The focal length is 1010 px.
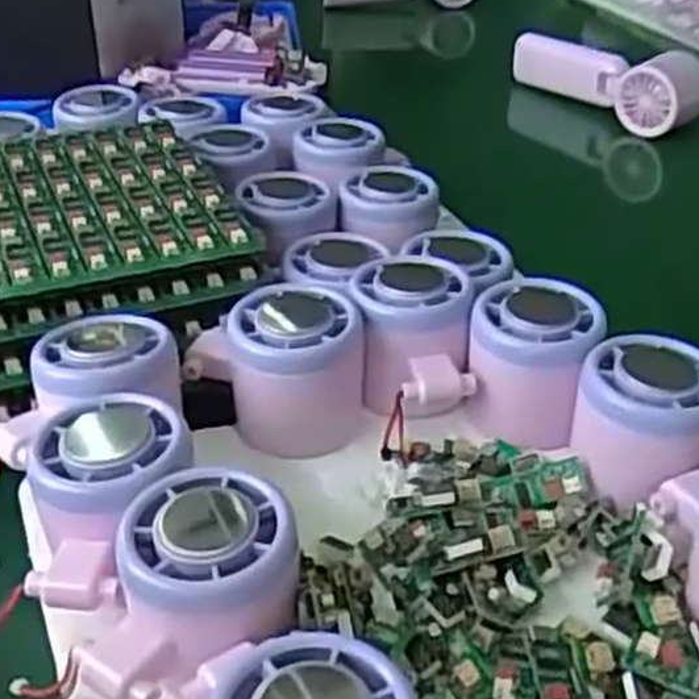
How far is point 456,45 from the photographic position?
106.1 cm

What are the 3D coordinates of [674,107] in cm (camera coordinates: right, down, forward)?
(23.7, -17.7, 73.2)

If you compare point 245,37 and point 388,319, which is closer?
point 388,319

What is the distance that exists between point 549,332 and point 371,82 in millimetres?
714

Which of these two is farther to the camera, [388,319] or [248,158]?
[248,158]

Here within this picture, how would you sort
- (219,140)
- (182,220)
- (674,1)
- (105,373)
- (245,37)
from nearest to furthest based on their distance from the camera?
(105,373) < (182,220) < (219,140) < (245,37) < (674,1)

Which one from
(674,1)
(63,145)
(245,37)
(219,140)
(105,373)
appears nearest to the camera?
(105,373)

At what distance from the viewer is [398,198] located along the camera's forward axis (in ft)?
1.792

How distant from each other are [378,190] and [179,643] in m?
0.304

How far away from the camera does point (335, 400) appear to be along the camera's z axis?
450mm

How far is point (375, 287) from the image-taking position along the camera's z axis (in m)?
0.436

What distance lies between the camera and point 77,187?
1.630 feet

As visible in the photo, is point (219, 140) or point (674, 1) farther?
point (674, 1)

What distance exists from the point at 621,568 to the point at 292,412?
159 mm

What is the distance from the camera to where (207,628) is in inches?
12.18

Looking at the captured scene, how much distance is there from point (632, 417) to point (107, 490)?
7.56 inches

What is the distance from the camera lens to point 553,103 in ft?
2.687

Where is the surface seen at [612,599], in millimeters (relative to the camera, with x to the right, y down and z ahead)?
(91, 86, 351)

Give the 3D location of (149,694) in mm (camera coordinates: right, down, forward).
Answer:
(-59, 101, 302)

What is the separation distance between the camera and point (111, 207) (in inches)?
18.83

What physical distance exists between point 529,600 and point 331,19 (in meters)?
0.798

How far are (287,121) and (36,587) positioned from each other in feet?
1.200

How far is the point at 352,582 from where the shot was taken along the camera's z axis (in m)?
0.356
